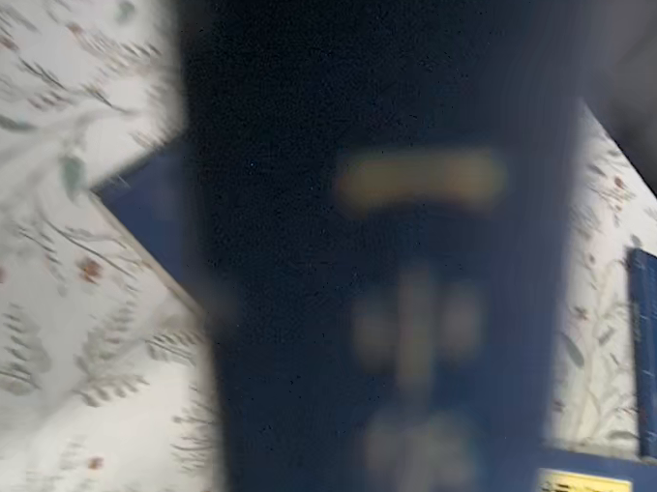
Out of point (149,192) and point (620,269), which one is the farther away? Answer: Point (620,269)
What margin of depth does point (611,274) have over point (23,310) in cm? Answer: ~19.6 cm
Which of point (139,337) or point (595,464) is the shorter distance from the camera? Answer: Point (139,337)
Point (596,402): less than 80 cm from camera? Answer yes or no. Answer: Yes
